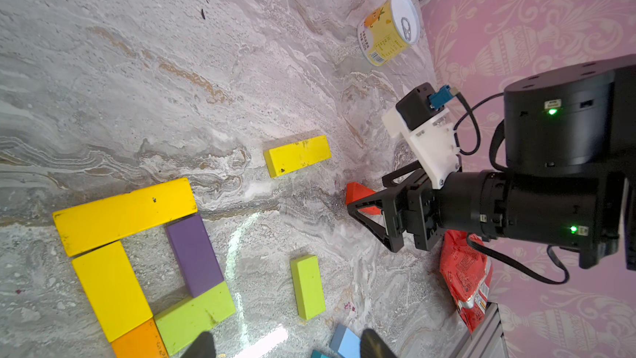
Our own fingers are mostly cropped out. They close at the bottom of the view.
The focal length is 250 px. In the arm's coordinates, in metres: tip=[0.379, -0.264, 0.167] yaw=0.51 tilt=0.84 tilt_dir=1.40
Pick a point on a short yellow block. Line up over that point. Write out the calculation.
Short yellow block: at (104, 268)
Going straight down, the gripper lands at: (193, 288)
Offset right in the image: about -0.063 m
Offset up in the image: about 0.019 m
Image right, in the arm's axes = (cos(yaw), sin(yaw)) = (cos(0.51), sin(0.51)) = (0.873, 0.488)
Image up, in the arm's axes = (-sin(yaw), cos(yaw)) = (-0.488, 0.873)
Move = offset right * image right + offset up * image up = -0.063 * (0.873, 0.488) + 0.019 * (-0.488, 0.873) = (-0.064, -0.014) m
Goal = tip + move = (0.379, -0.264) + (-0.064, -0.014) = (0.315, -0.278) m
Distance to move = sqrt((-0.064)^2 + (-0.014)^2) = 0.066 m
Already lined up (within 0.02 m)? 0.066 >= 0.02, so no
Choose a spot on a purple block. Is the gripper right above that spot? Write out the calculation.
Purple block: at (187, 233)
Going straight down, the gripper lands at: (193, 288)
Offset right in the image: about -0.008 m
Offset up in the image: about 0.042 m
Image right, in the arm's axes = (cos(yaw), sin(yaw)) = (cos(0.51), sin(0.51)) = (0.873, 0.488)
Image up, in the arm's axes = (-sin(yaw), cos(yaw)) = (-0.488, 0.873)
Move = offset right * image right + offset up * image up = -0.008 * (0.873, 0.488) + 0.042 * (-0.488, 0.873) = (-0.027, 0.033) m
Goal = tip + move = (0.379, -0.264) + (-0.027, 0.033) = (0.352, -0.231) m
Distance to move = sqrt((-0.027)^2 + 0.033^2) = 0.043 m
Lined up (within 0.02 m)? 0.043 >= 0.02, so no
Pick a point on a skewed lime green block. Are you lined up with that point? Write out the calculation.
Skewed lime green block: at (304, 265)
Going straight down, the gripper lands at: (193, 288)
Offset right in the image: about 0.116 m
Offset up in the image: about 0.012 m
Image right, in the arm's axes = (cos(yaw), sin(yaw)) = (cos(0.51), sin(0.51)) = (0.873, 0.488)
Image up, in the arm's axes = (-sin(yaw), cos(yaw)) = (-0.488, 0.873)
Move = offset right * image right + offset up * image up = 0.116 * (0.873, 0.488) + 0.012 * (-0.488, 0.873) = (0.095, 0.067) m
Goal = tip + move = (0.379, -0.264) + (0.095, 0.067) = (0.474, -0.197) m
Distance to move = sqrt(0.095^2 + 0.067^2) = 0.116 m
Lined up (within 0.02 m)? 0.116 >= 0.02, so no
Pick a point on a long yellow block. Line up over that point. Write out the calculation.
Long yellow block: at (94, 224)
Going straight down, the gripper lands at: (193, 288)
Offset right in the image: about -0.071 m
Offset up in the image: about 0.048 m
Image right, in the arm's axes = (cos(yaw), sin(yaw)) = (cos(0.51), sin(0.51)) = (0.873, 0.488)
Image up, in the arm's axes = (-sin(yaw), cos(yaw)) = (-0.488, 0.873)
Move = offset right * image right + offset up * image up = -0.071 * (0.873, 0.488) + 0.048 * (-0.488, 0.873) = (-0.085, 0.007) m
Goal = tip + move = (0.379, -0.264) + (-0.085, 0.007) = (0.294, -0.257) m
Distance to move = sqrt((-0.085)^2 + 0.007^2) = 0.085 m
Already lined up (within 0.02 m)? 0.085 >= 0.02, so no
